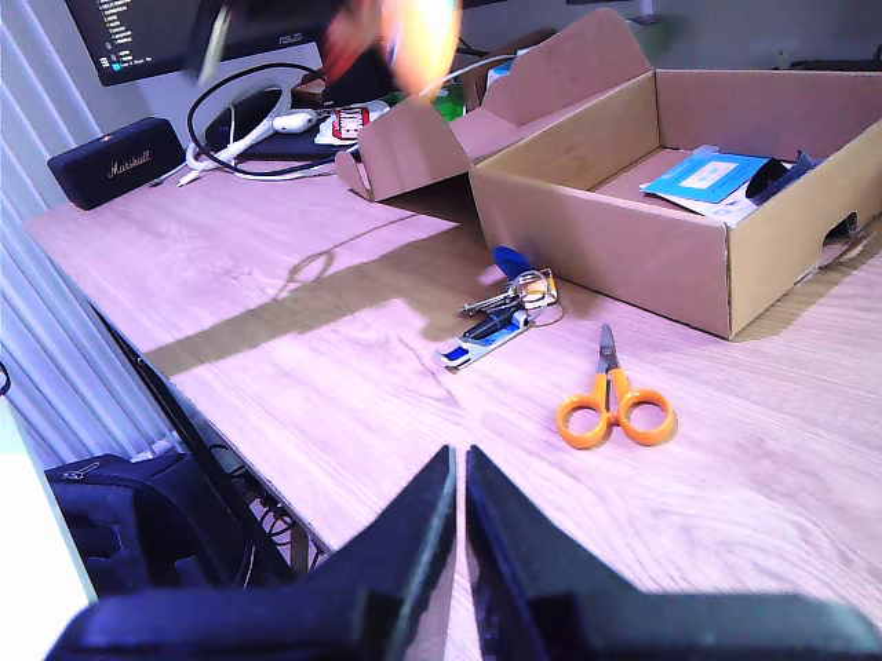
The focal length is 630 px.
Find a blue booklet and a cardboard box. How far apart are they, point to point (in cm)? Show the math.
Blue booklet: at (706, 178), depth ≈ 47.4 cm
Cardboard box: at (411, 150), depth ≈ 50.8 cm
Gap in the image plane ≈ 22.6 cm
Depth gap = 50.8 - 47.4 = 3.4 cm
Distance = sqrt(gap in the image plane^2 + depth gap^2) = sqrt(22.6^2 + 3.4^2) = 22.9 cm
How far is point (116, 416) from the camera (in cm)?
130.6
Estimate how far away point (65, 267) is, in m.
0.710
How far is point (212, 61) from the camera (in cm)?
35.7
